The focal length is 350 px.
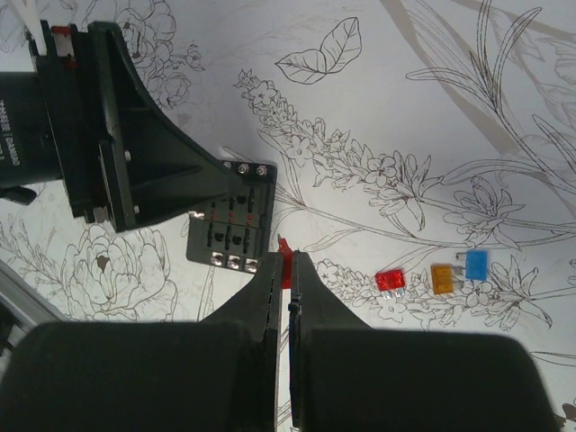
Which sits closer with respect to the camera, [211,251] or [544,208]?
[544,208]

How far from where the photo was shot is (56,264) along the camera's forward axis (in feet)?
1.14

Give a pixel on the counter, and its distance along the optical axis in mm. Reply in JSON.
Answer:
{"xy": [468, 108], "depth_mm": 229}

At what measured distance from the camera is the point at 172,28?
0.973ft

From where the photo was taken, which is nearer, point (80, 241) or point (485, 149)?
point (485, 149)

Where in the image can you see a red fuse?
(284, 245)

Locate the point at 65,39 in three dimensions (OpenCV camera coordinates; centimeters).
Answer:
(-10.2, -8.1, 15.8)

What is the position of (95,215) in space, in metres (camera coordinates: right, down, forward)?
(-0.099, -0.001, 0.179)

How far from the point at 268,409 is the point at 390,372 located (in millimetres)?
49

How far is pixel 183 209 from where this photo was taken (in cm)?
21.1

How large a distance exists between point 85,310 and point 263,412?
335mm

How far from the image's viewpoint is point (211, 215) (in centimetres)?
26.8

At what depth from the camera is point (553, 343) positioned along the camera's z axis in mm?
219

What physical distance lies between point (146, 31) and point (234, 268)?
22.0 cm

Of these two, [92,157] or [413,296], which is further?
[413,296]

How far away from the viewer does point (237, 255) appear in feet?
0.86

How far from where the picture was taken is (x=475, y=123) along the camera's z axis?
22.8 centimetres

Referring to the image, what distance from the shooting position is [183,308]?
0.995 feet

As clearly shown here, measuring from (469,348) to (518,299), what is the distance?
0.23 meters
